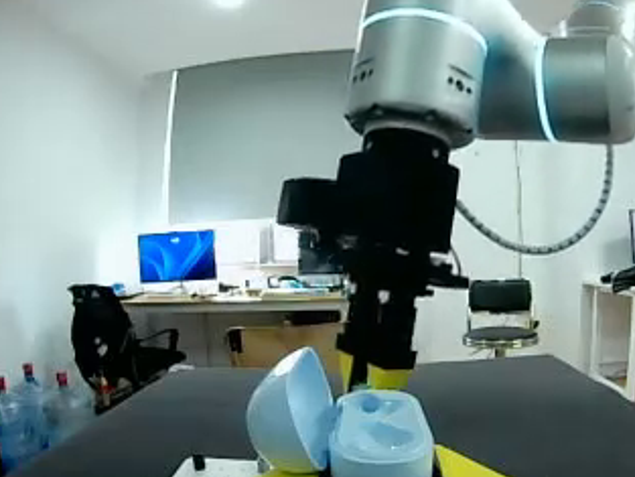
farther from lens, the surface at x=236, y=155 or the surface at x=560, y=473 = the surface at x=236, y=155
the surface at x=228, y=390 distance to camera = 0.58 meters
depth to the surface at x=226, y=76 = 3.00 meters
